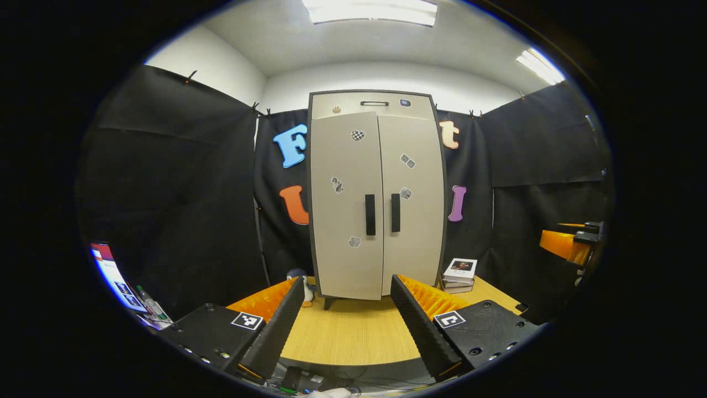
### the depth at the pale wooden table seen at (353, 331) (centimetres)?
49.0

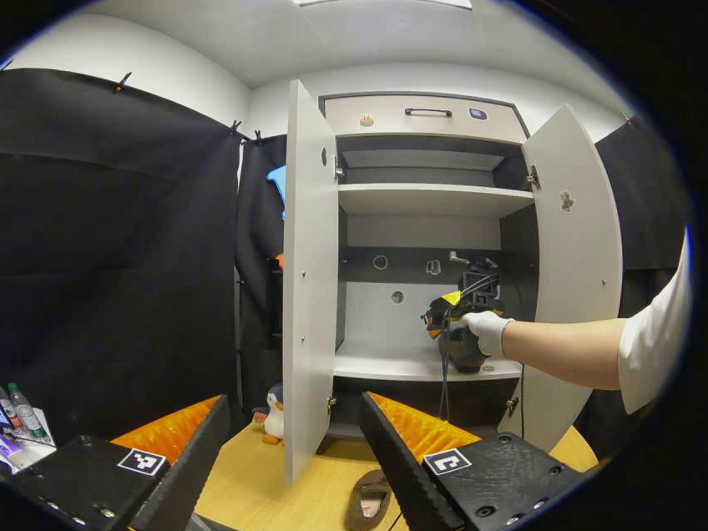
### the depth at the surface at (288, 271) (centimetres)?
30.7

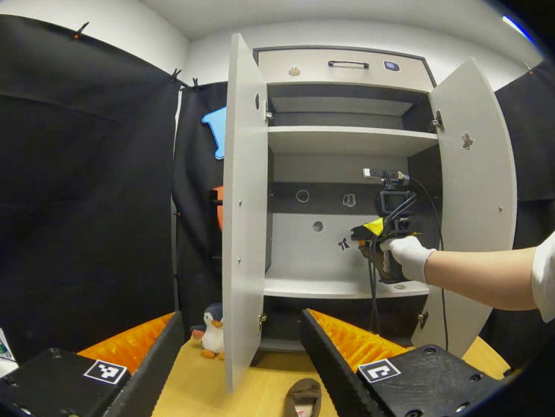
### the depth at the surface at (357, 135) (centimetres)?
57.0

